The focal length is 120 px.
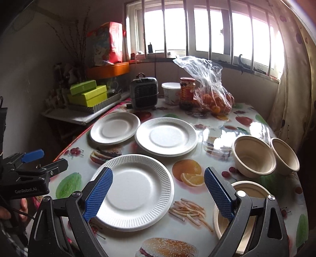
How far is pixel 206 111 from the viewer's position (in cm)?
48.9

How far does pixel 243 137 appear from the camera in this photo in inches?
10.17

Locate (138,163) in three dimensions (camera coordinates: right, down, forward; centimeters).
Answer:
(-4.5, 6.7, 27.0)

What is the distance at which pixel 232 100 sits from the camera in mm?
491

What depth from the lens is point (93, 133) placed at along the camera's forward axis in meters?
0.367

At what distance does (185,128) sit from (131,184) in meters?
0.236

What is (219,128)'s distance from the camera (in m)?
0.384

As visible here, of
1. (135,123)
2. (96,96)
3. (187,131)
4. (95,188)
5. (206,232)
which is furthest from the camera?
(96,96)

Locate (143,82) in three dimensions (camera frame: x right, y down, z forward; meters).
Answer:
(-0.058, -0.204, 0.450)

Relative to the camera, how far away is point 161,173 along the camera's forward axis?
239 millimetres

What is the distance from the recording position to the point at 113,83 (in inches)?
27.30

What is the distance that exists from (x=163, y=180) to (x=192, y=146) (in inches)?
4.74

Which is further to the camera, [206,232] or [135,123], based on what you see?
[135,123]

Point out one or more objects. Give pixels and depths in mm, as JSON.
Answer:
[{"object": "tabletop", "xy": [247, 126], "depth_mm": 390}]

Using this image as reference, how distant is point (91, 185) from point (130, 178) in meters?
0.173

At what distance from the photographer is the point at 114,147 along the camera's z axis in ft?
1.075

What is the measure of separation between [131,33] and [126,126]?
81.6 cm

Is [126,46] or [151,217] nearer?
[151,217]
